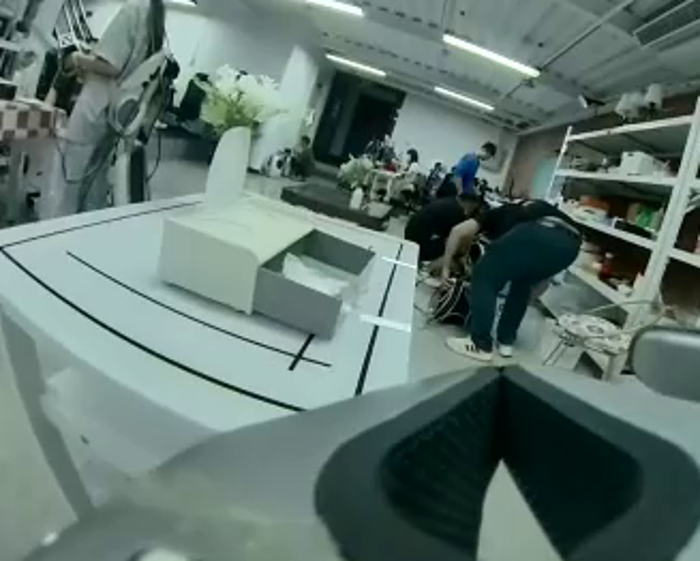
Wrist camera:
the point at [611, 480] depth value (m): 0.05
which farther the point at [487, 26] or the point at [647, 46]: point at [487, 26]
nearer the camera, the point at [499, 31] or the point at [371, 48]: point at [499, 31]
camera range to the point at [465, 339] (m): 1.89
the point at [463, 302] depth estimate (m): 2.11
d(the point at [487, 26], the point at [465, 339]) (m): 3.29
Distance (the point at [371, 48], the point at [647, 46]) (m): 3.99
